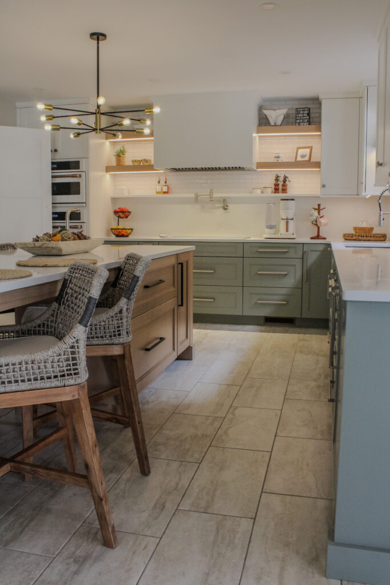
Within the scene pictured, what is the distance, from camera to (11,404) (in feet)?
5.04

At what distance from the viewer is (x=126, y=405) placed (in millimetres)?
2209

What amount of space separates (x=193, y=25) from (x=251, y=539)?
3381 millimetres

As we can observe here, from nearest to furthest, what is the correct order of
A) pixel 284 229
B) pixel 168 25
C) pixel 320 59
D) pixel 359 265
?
pixel 359 265 < pixel 168 25 < pixel 320 59 < pixel 284 229

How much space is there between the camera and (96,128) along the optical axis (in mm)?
4016

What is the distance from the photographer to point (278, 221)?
599cm

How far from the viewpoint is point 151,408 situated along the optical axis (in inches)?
119

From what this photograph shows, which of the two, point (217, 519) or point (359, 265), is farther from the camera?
point (359, 265)

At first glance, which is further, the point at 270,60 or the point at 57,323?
the point at 270,60

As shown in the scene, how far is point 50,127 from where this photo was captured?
405cm

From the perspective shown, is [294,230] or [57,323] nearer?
[57,323]

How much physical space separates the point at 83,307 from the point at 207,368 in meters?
2.33

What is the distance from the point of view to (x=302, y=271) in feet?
17.3

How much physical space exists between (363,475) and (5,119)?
5900 millimetres

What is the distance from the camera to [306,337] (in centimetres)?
495

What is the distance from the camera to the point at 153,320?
3217 millimetres

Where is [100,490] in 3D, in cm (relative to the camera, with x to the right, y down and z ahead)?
(-31, 64, 167)

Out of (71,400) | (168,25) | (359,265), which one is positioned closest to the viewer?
(71,400)

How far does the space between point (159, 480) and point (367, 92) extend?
438cm

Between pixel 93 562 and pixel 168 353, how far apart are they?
6.52 feet

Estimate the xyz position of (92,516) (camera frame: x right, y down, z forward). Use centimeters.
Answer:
(-38, 82, 191)

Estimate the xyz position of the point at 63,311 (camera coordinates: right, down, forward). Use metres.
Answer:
(-0.49, 0.07, 1.90)

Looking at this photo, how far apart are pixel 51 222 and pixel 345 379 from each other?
4861 millimetres
